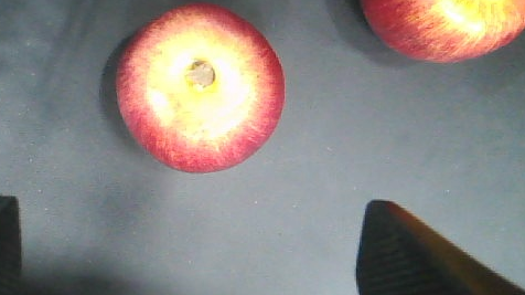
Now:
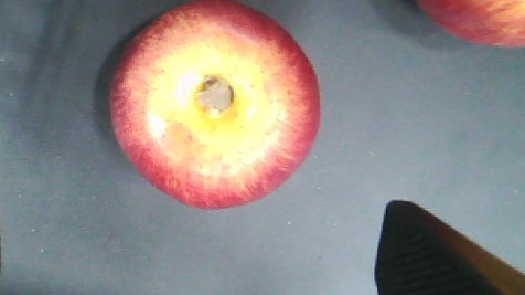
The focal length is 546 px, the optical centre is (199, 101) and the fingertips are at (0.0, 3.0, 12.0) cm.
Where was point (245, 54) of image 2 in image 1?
[226, 44]
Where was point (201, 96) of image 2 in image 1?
[189, 74]
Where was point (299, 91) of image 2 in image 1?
[266, 76]
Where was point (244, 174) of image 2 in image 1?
[219, 138]
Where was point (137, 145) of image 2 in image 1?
[136, 110]
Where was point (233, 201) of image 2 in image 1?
[209, 162]
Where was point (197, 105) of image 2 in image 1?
[186, 80]
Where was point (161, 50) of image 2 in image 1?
[161, 36]
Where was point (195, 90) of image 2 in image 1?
[186, 68]
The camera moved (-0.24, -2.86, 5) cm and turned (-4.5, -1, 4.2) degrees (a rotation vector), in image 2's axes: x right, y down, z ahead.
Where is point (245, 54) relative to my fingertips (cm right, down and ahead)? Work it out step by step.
In image 1: (226, 44)
Lens distortion: small
With the camera's turn undone = (226, 44) rotated by (4.5, 1, -4.2) degrees = (230, -2)
Shift in y = -2 - 54 = -56 px
Pixels from centre = -2 - 101 = -103 px
Depth = (focal length × move down - pixels from centre × move ahead) / shift = (546 × (-2.86) - (-103) × 5) / (-56) = (-1561.56 - (-515)) / (-56) = -1046.56 / (-56) = 18.7 cm
Right of the camera = (x - centre x) × depth / focal length = (245 - 199) × 18.7 / 546 = 1.6 cm
Down from the camera = (y - centre y) × depth / focal length = (54 - 101) × 18.7 / 546 = -1.6 cm
Offset = (right, down, depth) - fingertips = (1.6, -1.6, 18.7) - (0.0, 3.0, 12.0) = (1.6, -4.6, 6.7) cm
Would closing now pinch that exact spot? no
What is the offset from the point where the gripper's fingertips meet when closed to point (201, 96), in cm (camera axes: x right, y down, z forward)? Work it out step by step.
In image 1: (189, 74)
Lens distortion: small
With the camera's turn undone = (189, 74) rotated by (4.5, 1, -4.2) degrees = (195, 31)
Shift in y = 31 - 96 = -65 px
Pixels from centre = 31 - 101 = -70 px
Depth = (focal length × move down - pixels from centre × move ahead) / shift = (546 × (-2.86) - (-70) × 5) / (-65) = (-1561.56 - (-350)) / (-65) = -1211.56 / (-65) = 18.6 cm
Right of the camera = (x - centre x) × depth / focal length = (201 - 199) × 18.6 / 546 = 0.1 cm
Down from the camera = (y - centre y) × depth / focal length = (96 - 101) × 18.6 / 546 = -0.2 cm
Offset = (right, down, depth) - fingertips = (0.1, -0.2, 18.6) - (0.0, 3.0, 12.0) = (0.1, -3.2, 6.6) cm
Would closing now pinch that exact spot? no
